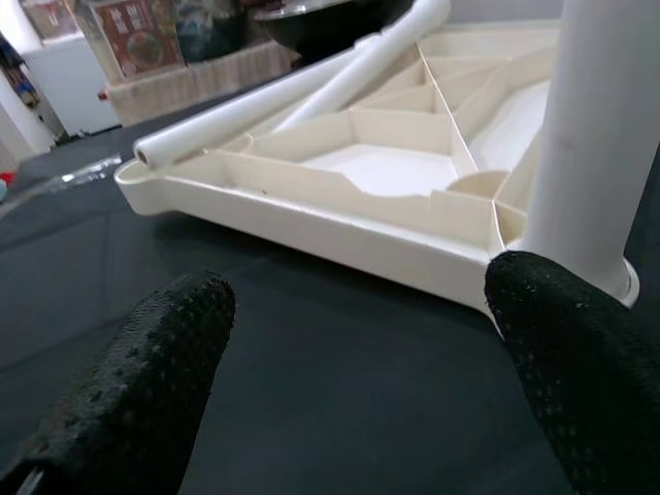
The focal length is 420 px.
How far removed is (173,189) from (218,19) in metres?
0.926

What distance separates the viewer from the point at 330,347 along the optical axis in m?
0.219

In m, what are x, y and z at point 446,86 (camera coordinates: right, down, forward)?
(0.109, -0.153, 0.405)

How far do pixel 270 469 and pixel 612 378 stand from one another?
148mm

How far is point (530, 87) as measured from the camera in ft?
1.379

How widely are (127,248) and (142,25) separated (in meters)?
0.917

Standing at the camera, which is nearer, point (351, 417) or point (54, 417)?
point (54, 417)

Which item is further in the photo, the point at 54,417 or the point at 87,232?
the point at 87,232

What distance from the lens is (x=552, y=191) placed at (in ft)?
0.501

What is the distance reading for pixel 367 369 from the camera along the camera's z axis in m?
0.202

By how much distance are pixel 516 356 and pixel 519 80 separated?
16.23 inches

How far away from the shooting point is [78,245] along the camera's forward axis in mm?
381

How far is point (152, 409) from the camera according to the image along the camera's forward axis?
0.063 metres

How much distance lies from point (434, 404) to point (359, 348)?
49mm

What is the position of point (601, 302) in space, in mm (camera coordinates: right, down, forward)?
(46, 10, 71)

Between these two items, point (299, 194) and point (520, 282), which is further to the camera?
point (299, 194)

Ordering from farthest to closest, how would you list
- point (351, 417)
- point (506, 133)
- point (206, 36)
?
point (206, 36) > point (506, 133) > point (351, 417)

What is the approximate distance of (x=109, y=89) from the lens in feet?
3.500

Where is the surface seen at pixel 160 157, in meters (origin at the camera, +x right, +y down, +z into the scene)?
(-0.140, -0.072, 0.344)

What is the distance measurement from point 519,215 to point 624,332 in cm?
15.1

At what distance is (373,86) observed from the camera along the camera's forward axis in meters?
0.485

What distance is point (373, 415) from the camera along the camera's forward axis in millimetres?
182

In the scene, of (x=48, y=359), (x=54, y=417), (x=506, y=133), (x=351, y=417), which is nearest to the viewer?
(x=54, y=417)
